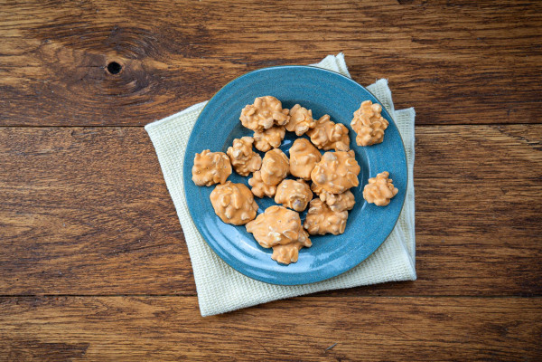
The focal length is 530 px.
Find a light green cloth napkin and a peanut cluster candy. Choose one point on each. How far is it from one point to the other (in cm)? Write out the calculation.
Light green cloth napkin: at (250, 290), depth ≈ 55.9 cm
Peanut cluster candy: at (277, 227), depth ≈ 51.5 cm
Offset across the image ≈ 7.4 cm
Depth offset = 55.9 - 51.5 = 4.4 cm
Distance = sqrt(offset across the image^2 + depth offset^2) = sqrt(7.4^2 + 4.4^2) = 8.6 cm
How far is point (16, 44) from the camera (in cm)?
58.3
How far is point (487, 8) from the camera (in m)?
0.576
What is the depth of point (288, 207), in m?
0.530
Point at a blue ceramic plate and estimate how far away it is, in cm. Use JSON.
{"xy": [321, 104], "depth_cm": 54.0}
